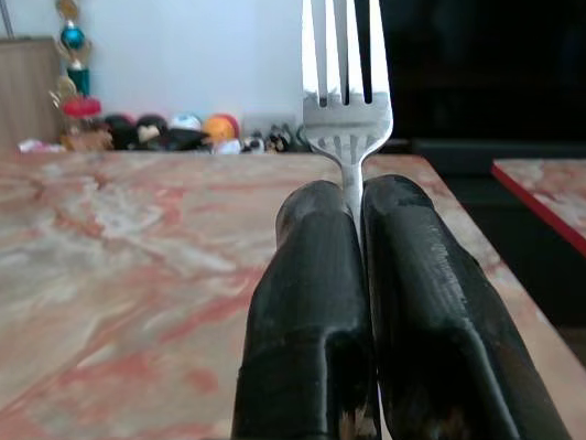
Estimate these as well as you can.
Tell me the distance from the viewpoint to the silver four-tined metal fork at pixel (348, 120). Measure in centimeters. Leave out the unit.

11.5

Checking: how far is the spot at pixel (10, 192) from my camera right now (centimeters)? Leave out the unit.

59.5

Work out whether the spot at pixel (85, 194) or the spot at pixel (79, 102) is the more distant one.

spot at pixel (79, 102)

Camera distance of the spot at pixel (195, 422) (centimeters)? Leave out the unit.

26.2

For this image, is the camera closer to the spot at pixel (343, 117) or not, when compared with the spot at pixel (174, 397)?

yes

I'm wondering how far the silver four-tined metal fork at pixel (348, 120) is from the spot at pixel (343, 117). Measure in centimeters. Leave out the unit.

0.2

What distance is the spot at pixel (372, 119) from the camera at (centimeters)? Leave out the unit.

11.4

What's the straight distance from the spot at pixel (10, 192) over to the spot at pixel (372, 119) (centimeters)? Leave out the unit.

63.3

